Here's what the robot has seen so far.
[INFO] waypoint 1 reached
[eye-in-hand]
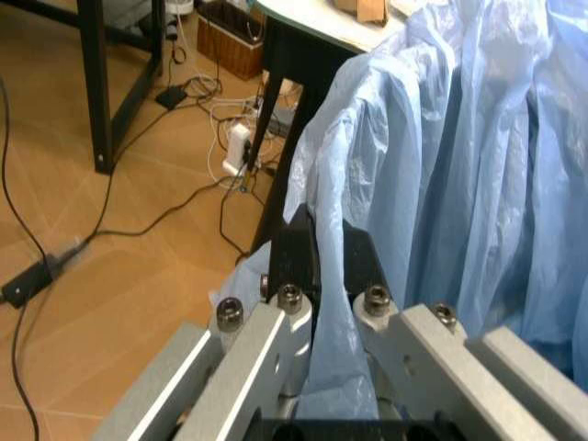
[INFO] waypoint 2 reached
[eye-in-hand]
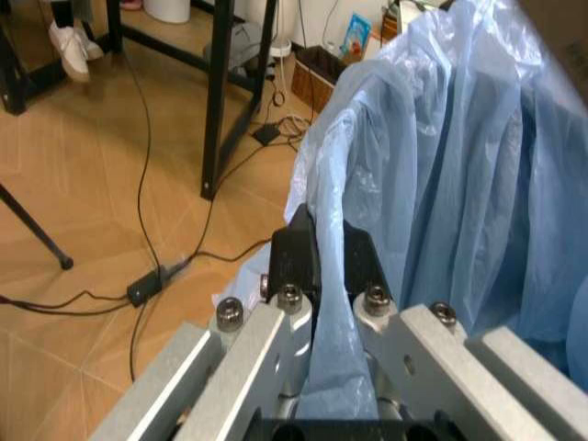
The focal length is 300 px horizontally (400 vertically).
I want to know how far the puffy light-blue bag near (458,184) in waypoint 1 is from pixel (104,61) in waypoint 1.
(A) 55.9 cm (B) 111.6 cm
(B)
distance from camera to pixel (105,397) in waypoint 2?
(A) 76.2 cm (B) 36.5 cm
(A)
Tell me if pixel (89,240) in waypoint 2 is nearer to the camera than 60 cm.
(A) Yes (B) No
(B)
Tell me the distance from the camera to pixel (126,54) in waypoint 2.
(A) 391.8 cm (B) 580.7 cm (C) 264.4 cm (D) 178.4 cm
(D)
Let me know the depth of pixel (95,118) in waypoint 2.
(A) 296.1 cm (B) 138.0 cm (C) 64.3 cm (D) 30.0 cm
(B)
